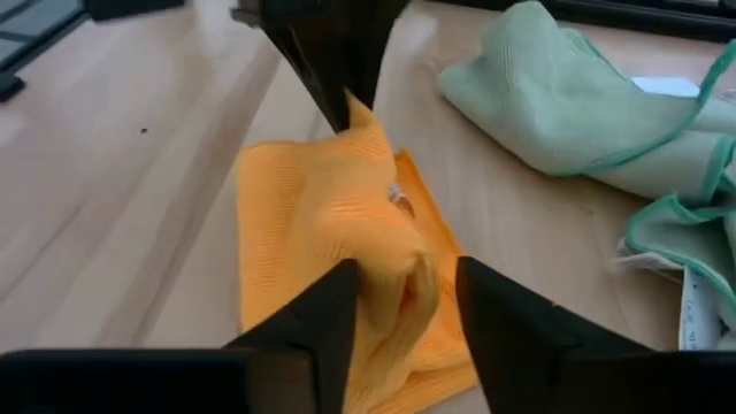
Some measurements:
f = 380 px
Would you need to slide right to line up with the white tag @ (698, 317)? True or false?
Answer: true
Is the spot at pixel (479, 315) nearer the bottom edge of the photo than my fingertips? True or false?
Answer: true
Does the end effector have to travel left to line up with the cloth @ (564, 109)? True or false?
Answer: false
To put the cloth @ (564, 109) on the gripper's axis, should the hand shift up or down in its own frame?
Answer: up
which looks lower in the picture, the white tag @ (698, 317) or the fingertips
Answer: the white tag @ (698, 317)
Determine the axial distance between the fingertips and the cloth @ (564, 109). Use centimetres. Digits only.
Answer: 16.7
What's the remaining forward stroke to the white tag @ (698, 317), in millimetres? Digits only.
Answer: 60
